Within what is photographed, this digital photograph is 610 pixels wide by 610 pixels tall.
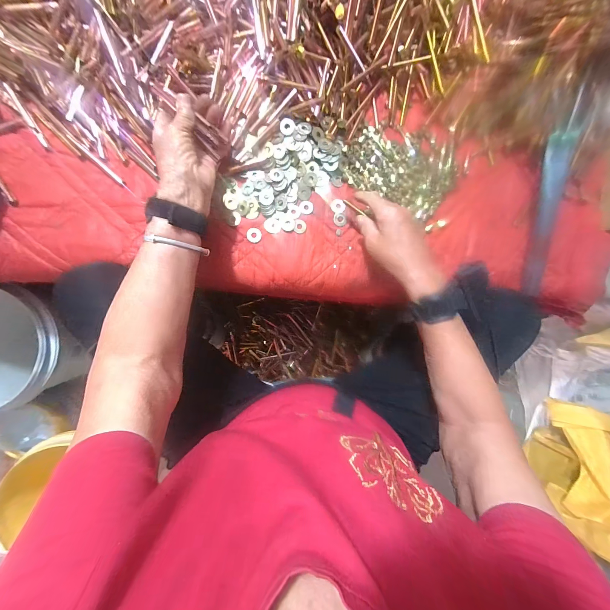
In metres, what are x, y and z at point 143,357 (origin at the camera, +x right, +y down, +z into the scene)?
(-0.160, 0.052, 0.260)

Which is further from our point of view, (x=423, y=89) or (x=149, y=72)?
(x=423, y=89)

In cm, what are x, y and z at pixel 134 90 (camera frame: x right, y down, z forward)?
(-24.9, -31.2, 38.0)

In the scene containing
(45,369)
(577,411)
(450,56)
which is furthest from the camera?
(577,411)

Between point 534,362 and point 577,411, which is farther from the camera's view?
point 534,362

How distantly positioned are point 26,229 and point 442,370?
1.959 ft

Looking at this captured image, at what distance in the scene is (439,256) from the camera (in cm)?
42.4

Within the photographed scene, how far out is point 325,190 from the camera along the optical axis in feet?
1.362

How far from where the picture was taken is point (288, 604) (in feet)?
0.487

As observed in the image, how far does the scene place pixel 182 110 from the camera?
0.320 m

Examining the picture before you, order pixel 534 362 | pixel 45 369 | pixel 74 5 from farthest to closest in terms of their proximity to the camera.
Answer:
pixel 534 362 → pixel 45 369 → pixel 74 5

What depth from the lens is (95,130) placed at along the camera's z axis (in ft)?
1.245

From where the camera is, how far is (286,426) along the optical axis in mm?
325

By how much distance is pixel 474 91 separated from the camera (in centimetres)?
42.0

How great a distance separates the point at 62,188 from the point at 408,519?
0.584 m

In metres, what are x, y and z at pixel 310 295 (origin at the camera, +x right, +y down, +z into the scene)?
(0.010, -0.017, 0.433)

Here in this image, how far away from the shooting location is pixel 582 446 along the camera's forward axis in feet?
2.520

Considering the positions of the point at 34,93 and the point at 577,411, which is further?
the point at 577,411

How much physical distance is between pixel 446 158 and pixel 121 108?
19.87 inches

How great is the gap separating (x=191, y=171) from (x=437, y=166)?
0.371m

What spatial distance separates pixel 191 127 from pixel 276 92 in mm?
170

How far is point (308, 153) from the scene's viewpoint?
1.321ft

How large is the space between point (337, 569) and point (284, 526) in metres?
0.047
